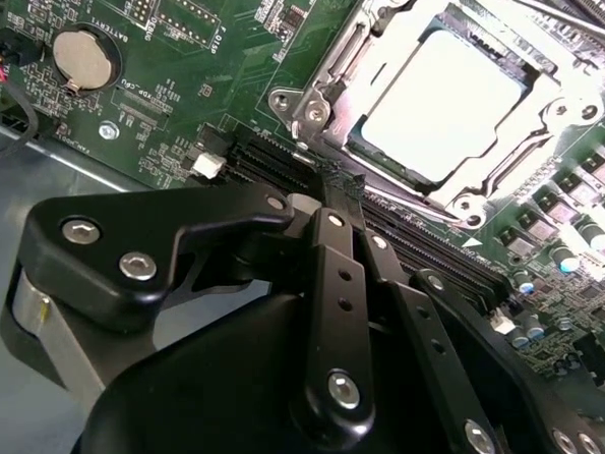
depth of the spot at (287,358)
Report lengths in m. About 0.073 meters.
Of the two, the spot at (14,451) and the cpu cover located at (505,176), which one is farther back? It's the spot at (14,451).
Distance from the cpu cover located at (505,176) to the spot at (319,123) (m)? Roughly 0.074 meters in a straight line.
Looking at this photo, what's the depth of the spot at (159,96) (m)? I'd estimate 0.148 meters.
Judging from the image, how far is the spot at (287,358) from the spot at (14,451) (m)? Estimated: 0.281 meters.
